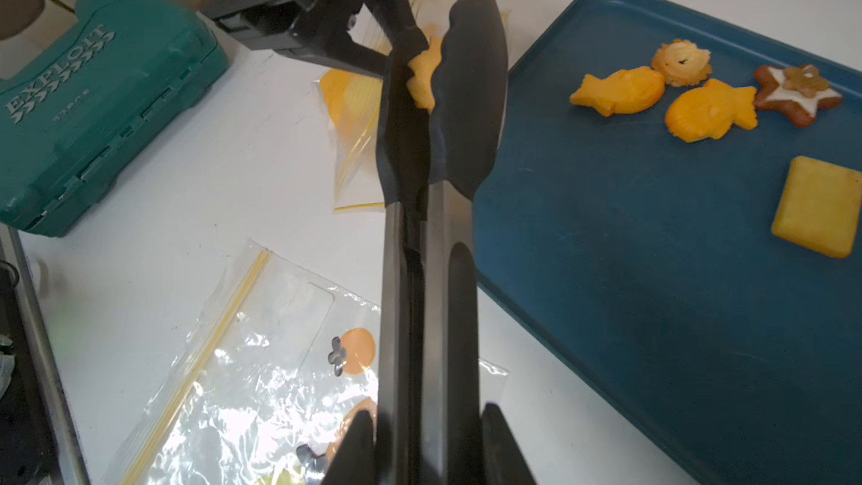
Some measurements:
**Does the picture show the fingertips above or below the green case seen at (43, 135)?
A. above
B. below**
B

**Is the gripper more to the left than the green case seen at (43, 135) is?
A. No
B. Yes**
A

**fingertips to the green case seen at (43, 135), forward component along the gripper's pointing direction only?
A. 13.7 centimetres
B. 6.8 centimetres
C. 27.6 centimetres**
C

